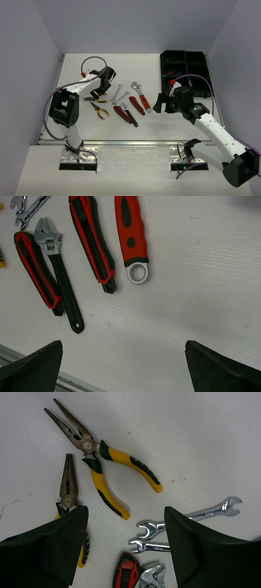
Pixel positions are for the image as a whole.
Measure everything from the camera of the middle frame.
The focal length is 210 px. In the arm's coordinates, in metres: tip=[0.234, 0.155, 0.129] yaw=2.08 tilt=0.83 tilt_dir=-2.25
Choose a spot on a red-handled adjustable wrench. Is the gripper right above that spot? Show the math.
Red-handled adjustable wrench: pixel (130, 228)
Going straight down, the gripper lands at: (163, 322)
Gap right in the picture ≈ -0.039 m
Gap up in the picture ≈ 0.124 m
Picture right, in the arm's axes = (cos(yaw), sin(yaw)) = (cos(2.08), sin(2.08)) = (-0.487, 0.873)
Picture up, in the arm's axes = (-sin(yaw), cos(yaw)) = (-0.873, -0.487)
Move = gap right × picture right + gap up × picture up = -0.039 × (-0.487, 0.873) + 0.124 × (-0.873, -0.487) = (-0.089, -0.094) m
Target = tip + move = (0.234, 0.155) + (-0.089, -0.094) = (0.145, 0.061) m
Distance to move = √((-0.089)² + (-0.094)²) = 0.129 m
Lined up (within 0.02 m)? 0.129 ≥ 0.02, so no
